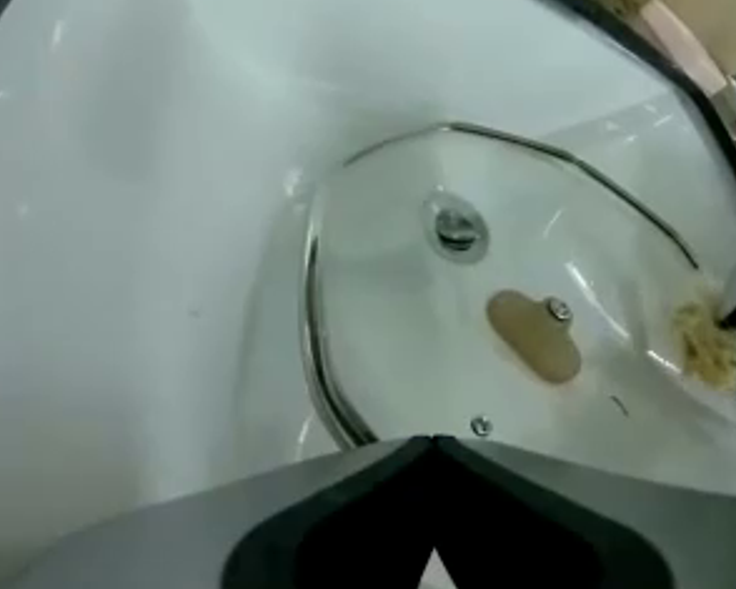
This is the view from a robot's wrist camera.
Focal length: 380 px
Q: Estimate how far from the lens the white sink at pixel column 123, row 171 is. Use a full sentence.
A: The z-distance from the camera to the white sink at pixel column 123, row 171 is 4.3 in.
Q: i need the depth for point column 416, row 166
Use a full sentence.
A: Point column 416, row 166 has a depth from the camera of 10.5 in.
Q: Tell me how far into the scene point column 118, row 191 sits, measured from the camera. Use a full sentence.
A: In camera coordinates, point column 118, row 191 has a depth of 4.2 in.
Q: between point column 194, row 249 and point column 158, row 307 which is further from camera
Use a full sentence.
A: Comparing how far point column 194, row 249 and point column 158, row 307 are from the camera, the farther is point column 194, row 249.
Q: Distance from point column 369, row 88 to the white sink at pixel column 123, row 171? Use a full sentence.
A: distance from the white sink at pixel column 123, row 171 to point column 369, row 88 is roughly 6.6 in
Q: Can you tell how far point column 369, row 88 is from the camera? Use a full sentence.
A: Point column 369, row 88 has a depth from the camera of 8.8 in.
